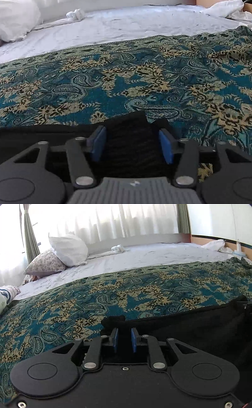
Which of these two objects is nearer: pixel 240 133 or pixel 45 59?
pixel 240 133

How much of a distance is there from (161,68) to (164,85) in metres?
0.060

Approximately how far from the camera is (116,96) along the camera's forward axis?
252 mm

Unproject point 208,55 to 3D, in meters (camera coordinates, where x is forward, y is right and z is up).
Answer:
(0.332, 0.177, 0.099)

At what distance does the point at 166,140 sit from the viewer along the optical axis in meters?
0.102

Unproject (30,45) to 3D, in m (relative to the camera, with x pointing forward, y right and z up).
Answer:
(0.625, -0.409, 0.232)

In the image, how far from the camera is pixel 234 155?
0.236ft

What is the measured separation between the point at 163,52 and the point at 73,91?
0.230m

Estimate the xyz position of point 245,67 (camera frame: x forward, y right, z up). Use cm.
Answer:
(27.9, 23.8, 6.6)

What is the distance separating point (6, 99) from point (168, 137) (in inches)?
12.16

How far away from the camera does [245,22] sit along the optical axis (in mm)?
627

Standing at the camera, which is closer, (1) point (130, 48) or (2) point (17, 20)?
(1) point (130, 48)

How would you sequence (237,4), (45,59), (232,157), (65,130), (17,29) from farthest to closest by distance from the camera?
(17,29)
(237,4)
(45,59)
(65,130)
(232,157)

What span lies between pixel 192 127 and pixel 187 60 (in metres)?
0.194

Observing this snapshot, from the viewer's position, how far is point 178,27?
0.559m

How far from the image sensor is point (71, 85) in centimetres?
28.9

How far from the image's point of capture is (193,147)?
0.082 meters

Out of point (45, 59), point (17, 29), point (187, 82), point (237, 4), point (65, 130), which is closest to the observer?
point (65, 130)

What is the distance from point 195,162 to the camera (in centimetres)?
6.8

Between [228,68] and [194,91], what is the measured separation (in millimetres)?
113

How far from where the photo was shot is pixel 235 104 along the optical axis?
0.200 metres

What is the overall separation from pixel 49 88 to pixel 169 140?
0.258 m
